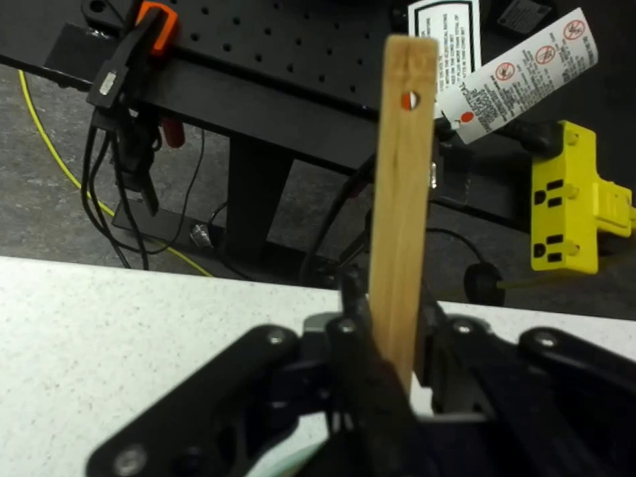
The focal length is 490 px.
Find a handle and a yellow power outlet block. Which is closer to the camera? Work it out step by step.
Handle: at (402, 201), depth ≈ 13.2 cm
Yellow power outlet block: at (564, 201), depth ≈ 33.6 cm
Depths: 13.2 < 33.6
Closer: handle
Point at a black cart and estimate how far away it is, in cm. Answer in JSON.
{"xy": [284, 100], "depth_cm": 37.8}
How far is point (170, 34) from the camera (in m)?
0.361
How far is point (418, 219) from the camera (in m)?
0.132
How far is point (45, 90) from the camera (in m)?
1.198
